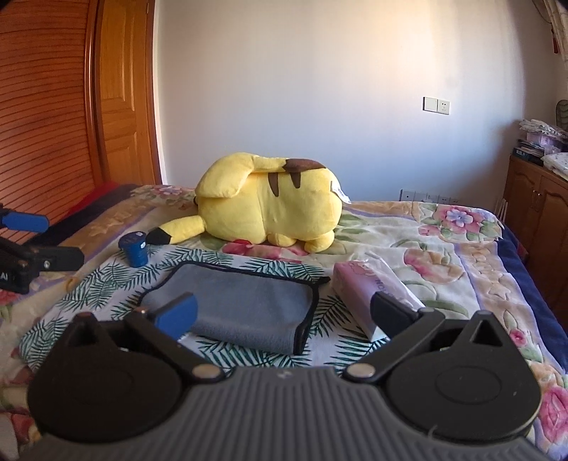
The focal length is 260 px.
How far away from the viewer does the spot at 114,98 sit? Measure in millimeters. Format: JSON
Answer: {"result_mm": 1245}
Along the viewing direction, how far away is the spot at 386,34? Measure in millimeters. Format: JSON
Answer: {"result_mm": 1101}
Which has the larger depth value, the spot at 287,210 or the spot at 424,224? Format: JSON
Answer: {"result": "spot at 424,224"}
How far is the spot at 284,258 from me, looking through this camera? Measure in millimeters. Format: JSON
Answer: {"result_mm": 614}
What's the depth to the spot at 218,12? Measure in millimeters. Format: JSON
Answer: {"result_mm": 1237}
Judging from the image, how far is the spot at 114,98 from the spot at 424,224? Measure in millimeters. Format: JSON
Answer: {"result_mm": 1806}
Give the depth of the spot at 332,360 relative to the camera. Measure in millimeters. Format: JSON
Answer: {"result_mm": 338}
